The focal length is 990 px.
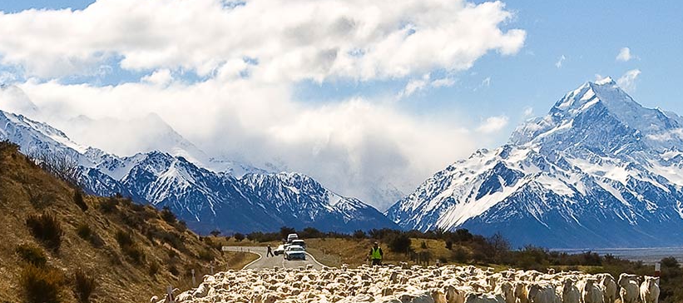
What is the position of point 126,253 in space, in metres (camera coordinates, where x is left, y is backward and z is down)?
(8.41, -37.93, 3.99)

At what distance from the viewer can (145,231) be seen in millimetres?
48778

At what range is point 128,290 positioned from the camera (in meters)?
32.9

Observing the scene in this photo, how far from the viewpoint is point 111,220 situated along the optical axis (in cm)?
4475

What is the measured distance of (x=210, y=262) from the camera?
5494cm

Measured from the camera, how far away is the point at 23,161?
41.4 metres

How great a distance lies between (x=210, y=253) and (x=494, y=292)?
139ft

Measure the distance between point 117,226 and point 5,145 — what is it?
5.98 m

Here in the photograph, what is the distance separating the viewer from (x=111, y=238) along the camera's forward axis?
127 ft

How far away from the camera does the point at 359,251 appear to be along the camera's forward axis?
78265 mm

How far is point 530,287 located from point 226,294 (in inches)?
276

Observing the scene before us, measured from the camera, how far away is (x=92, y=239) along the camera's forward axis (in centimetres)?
3572

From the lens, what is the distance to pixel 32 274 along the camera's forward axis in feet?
84.3

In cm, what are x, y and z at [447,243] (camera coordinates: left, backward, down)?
(-788, -7568, 695)

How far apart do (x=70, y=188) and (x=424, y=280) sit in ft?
79.6

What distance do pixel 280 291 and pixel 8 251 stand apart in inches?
417

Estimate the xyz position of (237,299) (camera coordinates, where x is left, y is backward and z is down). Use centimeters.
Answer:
(214, -2019, 304)

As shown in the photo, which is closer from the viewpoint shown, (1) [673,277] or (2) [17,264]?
(2) [17,264]

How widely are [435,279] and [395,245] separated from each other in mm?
47711
